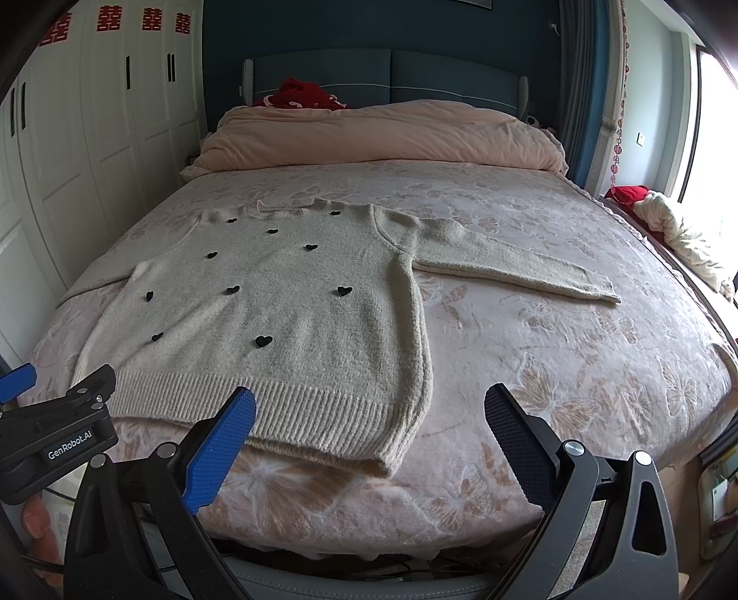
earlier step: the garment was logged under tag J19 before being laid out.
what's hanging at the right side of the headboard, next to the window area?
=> it's a blue curtain.
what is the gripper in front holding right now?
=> nothing, its jaws are empty
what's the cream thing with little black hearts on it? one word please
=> sweater
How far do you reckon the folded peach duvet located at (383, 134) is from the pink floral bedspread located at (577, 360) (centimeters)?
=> 100.5 cm
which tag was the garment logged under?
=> it was logged under tag J19.
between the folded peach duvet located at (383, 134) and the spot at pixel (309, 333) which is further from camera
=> The folded peach duvet located at (383, 134)
